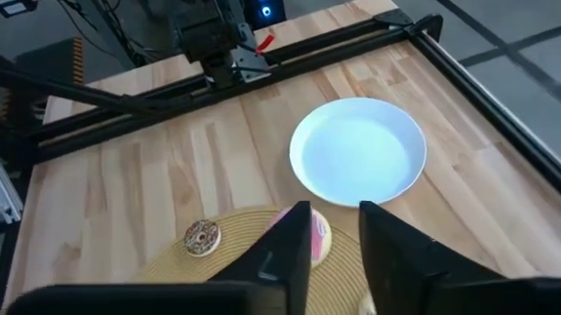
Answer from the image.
If a camera held a short fixed distance away must tile images to capture a whole object, which of the chocolate-iced donut at (202, 237) or the white plate at (358, 146) would need fewer tiles?
[A] the white plate
[B] the chocolate-iced donut

B

If one were laid flat on top of the other, which could end up completely hidden from above, the white plate at (358, 146) or the chocolate-iced donut at (202, 237)?
[A] the chocolate-iced donut
[B] the white plate

A

